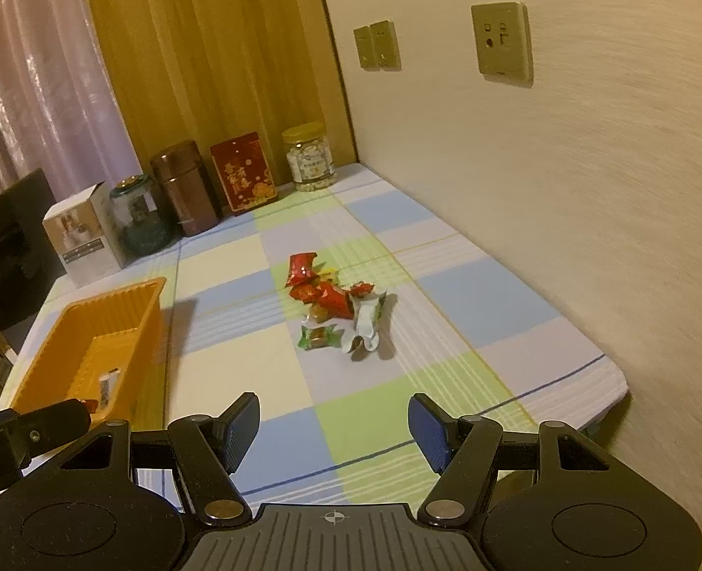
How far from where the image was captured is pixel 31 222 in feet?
2.53

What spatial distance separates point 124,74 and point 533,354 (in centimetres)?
90.2

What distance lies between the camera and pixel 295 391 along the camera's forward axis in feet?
1.24

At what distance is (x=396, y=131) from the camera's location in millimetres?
661

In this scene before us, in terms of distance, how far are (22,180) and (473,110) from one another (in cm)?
115.4

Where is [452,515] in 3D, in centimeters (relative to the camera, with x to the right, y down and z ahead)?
(1.8, 3.9, 5.4)

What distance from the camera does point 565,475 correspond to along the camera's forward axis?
6.0 centimetres

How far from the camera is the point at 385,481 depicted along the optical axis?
27.9cm

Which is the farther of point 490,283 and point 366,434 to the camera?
point 490,283

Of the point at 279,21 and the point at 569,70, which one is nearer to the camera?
the point at 569,70

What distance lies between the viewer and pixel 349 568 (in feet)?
0.14

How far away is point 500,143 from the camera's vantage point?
404mm

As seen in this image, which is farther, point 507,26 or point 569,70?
point 507,26

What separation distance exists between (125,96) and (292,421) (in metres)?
0.77

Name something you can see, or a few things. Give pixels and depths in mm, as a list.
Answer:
- white wrapper (364,321): 414 mm
- green candy (318,339): 420 mm
- orange tray (82,314): 508 mm

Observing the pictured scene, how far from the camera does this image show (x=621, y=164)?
248 mm

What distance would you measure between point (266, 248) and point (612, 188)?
0.54 meters

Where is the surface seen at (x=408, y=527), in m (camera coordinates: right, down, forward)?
(0.010, 0.038, 0.051)
